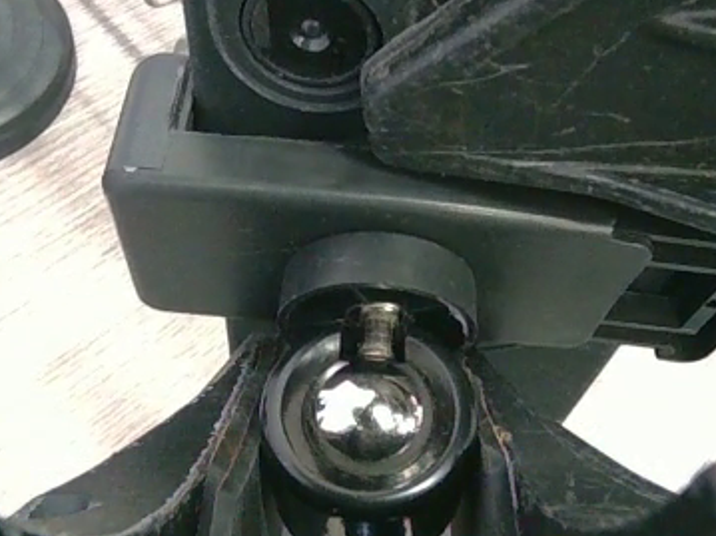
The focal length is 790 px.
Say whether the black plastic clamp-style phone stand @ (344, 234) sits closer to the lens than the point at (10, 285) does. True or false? true
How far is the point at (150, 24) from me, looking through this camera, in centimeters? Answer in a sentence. The range from the camera to the point at (150, 24) is 34.4cm.
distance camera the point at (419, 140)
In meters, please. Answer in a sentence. The estimated depth of the point at (419, 140) from the camera is 0.094m.
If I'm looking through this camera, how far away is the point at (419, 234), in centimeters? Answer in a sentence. The point at (419, 234) has a depth from the camera of 10.4cm.
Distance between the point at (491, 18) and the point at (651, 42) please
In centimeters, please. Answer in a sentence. The 3D distance between the point at (491, 18) and the point at (651, 42) comes to 1.6cm.
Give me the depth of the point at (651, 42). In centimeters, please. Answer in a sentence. Measured from the camera, the point at (651, 42) is 7.6cm away.
